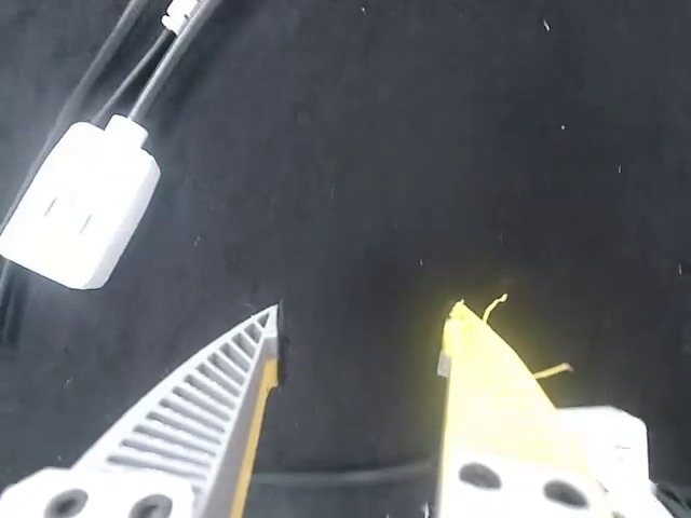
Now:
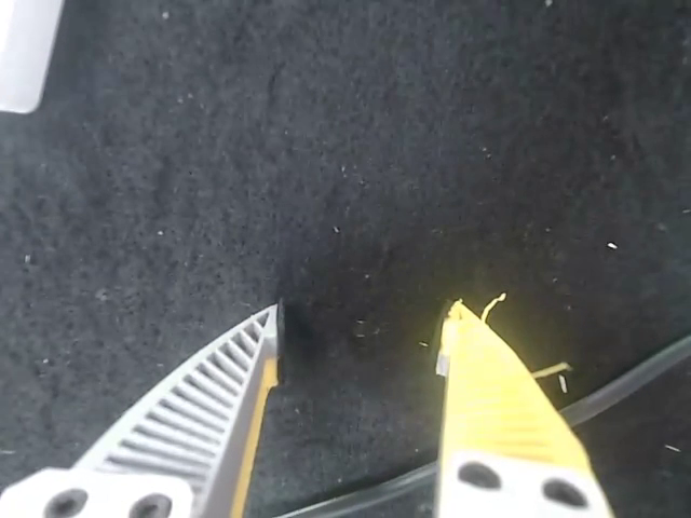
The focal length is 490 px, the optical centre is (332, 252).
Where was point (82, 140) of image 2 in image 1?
[129, 308]
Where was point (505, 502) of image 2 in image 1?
on the gripper
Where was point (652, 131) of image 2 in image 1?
hidden
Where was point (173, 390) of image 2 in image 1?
on the gripper
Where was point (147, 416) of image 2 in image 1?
on the gripper
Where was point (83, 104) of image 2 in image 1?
[136, 285]
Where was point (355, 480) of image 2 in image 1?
out of view
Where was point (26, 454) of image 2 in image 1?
out of view
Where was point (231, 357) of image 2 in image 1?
on the gripper
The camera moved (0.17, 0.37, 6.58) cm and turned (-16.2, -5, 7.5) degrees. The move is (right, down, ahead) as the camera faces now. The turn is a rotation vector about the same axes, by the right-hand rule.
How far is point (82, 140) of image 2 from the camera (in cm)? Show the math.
Same point in image 1: (129, 308)
Lens distortion: small
With the camera's turn undone = (129, 308) rotated by (16.2, 5, -7.5) degrees = (177, 192)
Parallax in x = 177 − 82 = 95 px
Pixels from centre = 177 − 332 = -155 px
Depth = (focal length × move right − pixels from centre × move ahead) ÷ parallax = (490 × 0.17 − (-155) × 6.58) ÷ 95 = (83.3 − (-1019.9)) ÷ 95 = 1103.2 ÷ 95 = 11.6 cm
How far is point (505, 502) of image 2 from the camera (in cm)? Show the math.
Same point in image 1: it moves with the camera, so can't triangulate
Estimated depth ≈ 6.9 cm
